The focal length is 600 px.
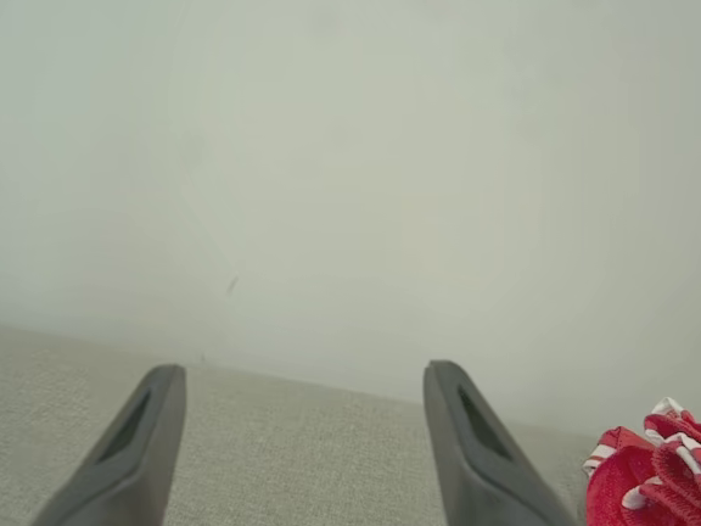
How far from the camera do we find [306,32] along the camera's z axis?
1.707 feet

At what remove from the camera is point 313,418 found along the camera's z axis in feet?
1.256

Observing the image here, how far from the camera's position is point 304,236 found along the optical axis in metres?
0.565

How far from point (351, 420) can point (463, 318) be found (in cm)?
21.5

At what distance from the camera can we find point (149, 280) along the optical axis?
0.598m

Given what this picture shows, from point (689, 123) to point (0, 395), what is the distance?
0.545 meters

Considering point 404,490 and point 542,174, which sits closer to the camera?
point 404,490

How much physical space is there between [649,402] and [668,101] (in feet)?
0.884

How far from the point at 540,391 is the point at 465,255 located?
0.158 metres

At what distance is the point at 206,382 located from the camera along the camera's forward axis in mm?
411

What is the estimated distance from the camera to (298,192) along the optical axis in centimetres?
55.5

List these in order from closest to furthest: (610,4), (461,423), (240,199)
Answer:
(461,423) → (610,4) → (240,199)

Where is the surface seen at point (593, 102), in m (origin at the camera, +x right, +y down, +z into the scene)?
(0.193, -0.125, 0.507)

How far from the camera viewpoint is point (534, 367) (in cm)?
57.1

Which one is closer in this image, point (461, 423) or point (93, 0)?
point (461, 423)

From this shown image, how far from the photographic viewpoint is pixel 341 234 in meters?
0.560

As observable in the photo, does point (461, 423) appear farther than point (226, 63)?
No

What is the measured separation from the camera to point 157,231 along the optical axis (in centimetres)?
58.2

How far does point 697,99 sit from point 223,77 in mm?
385

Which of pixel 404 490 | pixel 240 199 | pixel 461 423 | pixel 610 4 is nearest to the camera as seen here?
pixel 461 423

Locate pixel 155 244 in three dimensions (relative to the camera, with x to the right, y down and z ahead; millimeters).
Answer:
(-193, -18, 586)

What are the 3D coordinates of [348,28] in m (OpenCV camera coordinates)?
(-0.003, -0.187, 0.516)

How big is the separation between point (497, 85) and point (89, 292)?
1.433 ft
